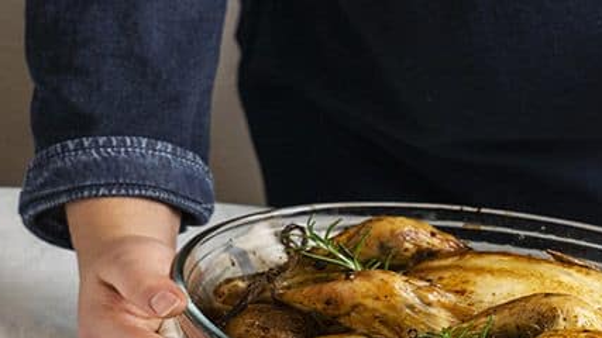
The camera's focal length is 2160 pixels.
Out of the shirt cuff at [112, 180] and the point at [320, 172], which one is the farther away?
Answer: The point at [320, 172]
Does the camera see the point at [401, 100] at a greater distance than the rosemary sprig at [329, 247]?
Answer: Yep
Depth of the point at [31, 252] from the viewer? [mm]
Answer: 1442 mm
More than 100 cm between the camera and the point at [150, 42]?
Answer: Yep
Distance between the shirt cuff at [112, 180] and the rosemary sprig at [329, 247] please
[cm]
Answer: 17.3 cm
